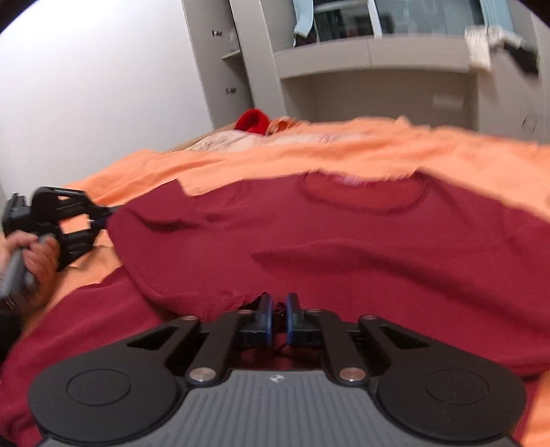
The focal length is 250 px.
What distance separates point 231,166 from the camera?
0.489 meters

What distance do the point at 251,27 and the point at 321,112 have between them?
1.028 metres

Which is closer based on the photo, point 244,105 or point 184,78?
point 184,78

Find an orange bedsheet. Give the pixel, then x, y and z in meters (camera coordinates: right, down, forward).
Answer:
[378, 151], at (0.178, -0.153, 0.412)

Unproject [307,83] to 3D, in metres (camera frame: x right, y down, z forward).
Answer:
(0.252, -1.356, 1.933)

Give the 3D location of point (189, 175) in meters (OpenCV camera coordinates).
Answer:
(-0.189, -0.133, 0.506)

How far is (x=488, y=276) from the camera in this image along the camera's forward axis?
0.144 meters

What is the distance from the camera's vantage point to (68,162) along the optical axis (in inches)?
43.38

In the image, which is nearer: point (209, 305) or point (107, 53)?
point (209, 305)

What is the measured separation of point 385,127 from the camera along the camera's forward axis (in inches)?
35.45

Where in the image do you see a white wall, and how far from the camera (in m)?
(86, 86), 1.038 m

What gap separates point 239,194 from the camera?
37.5cm

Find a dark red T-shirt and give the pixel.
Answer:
[309,248]

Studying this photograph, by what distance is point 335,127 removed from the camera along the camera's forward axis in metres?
1.005

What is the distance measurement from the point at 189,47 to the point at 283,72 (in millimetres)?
811

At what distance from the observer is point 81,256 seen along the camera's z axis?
28.5cm

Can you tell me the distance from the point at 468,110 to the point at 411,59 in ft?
2.389

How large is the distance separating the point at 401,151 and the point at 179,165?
0.485 metres

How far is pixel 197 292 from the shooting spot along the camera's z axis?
191 mm

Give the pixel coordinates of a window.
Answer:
[427,17]

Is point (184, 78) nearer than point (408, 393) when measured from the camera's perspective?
No
